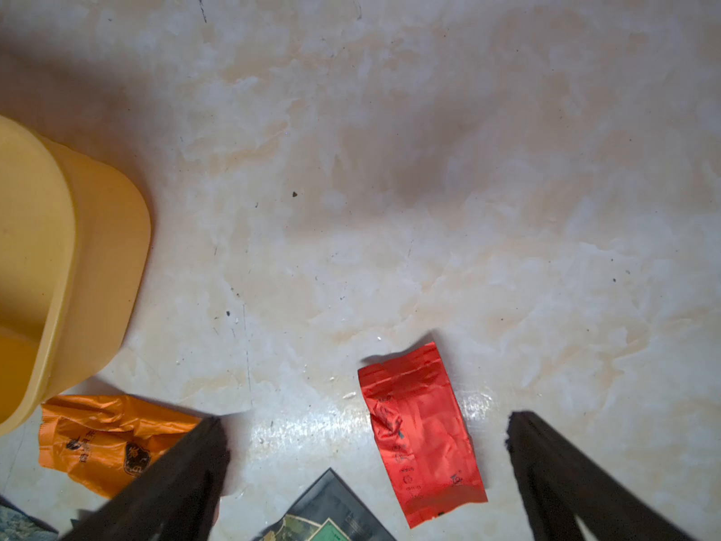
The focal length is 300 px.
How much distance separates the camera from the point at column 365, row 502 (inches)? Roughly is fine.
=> Estimated at 8 in.
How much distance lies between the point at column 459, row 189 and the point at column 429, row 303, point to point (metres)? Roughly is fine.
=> Somewhere around 0.07 m.
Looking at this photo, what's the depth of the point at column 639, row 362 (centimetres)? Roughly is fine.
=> It's about 19 cm away.
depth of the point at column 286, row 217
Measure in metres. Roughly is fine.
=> 0.21 m.
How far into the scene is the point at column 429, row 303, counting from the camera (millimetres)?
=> I'd say 201 mm.
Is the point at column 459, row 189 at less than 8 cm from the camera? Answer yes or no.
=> no
